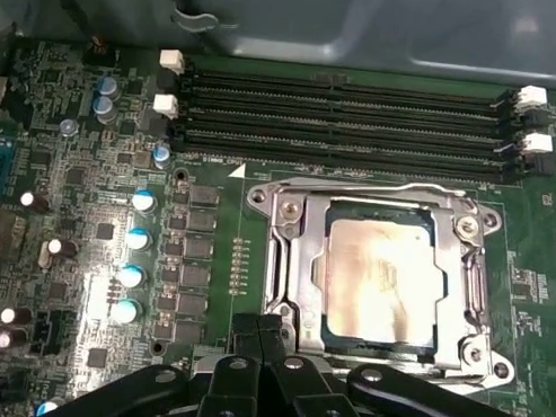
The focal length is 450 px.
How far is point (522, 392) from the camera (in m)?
0.161
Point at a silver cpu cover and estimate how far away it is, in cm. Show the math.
Pixel: (376, 278)
Endpoints: (267, 280), (485, 290)
Size in the image = √((485 − 267)² + (290 − 280)²) = 218 px
Physical size ≈ 8.2 cm
Distance from the camera = focal length × physical size / size in the image = 450 × 8.2 / 218 = 16.9 cm
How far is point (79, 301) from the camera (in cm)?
16.7
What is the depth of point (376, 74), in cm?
19.7
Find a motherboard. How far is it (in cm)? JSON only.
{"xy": [156, 230], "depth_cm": 17.5}
